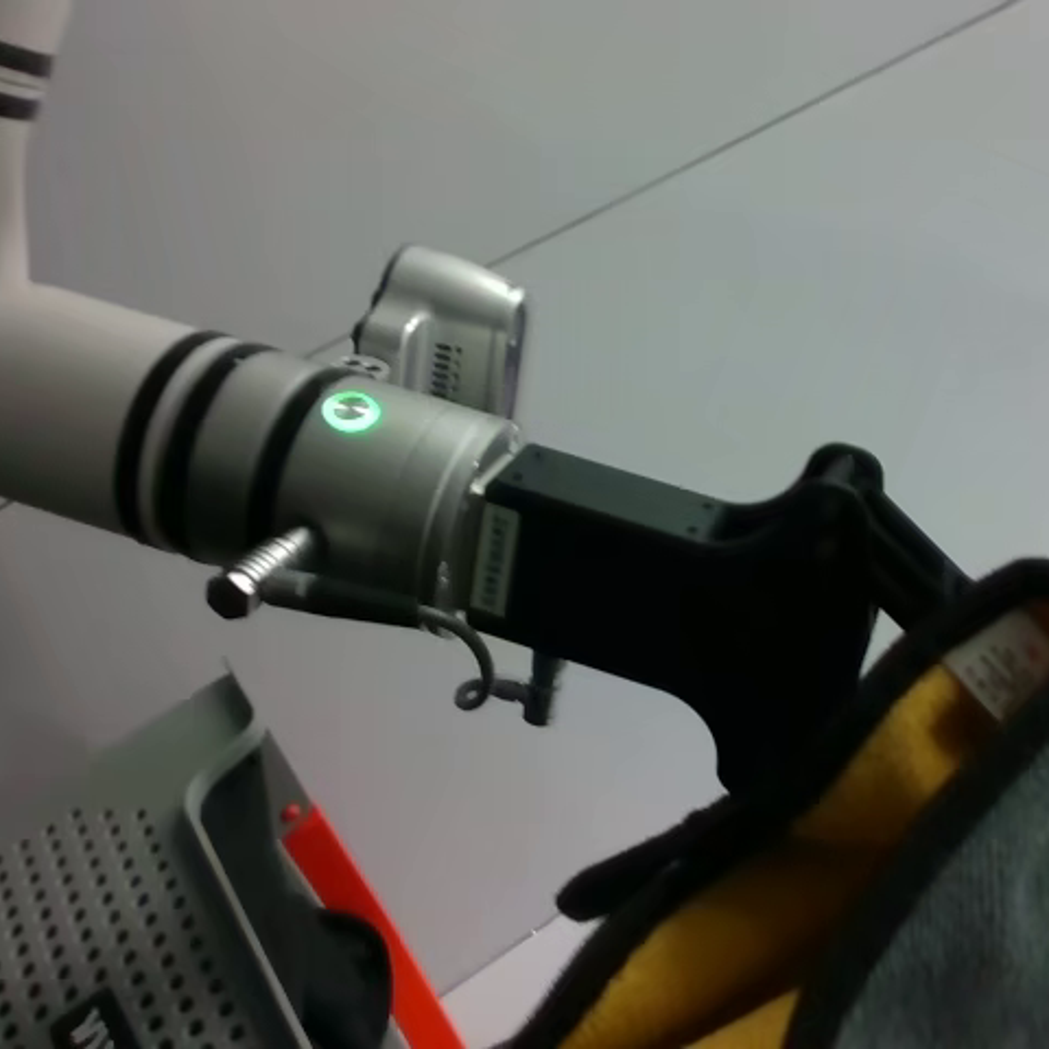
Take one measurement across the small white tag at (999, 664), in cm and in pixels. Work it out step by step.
Physical size ≈ 1.8 cm
Edge pixels: (970, 692), (1039, 628)
Size in the image = sqrt((1039 - 970)^2 + (692 - 628)^2) = 94 px
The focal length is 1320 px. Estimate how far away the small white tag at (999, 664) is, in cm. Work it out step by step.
Depth = focal length * physical size / size in the image = 1320 * 1.8 / 94 = 25.3 cm
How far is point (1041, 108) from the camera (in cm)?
86.6
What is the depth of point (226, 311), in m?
0.63
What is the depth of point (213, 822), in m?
0.48
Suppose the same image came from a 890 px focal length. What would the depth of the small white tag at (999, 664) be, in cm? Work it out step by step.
Depth = focal length * physical size / size in the image = 890 * 1.8 / 94 = 17.0 cm
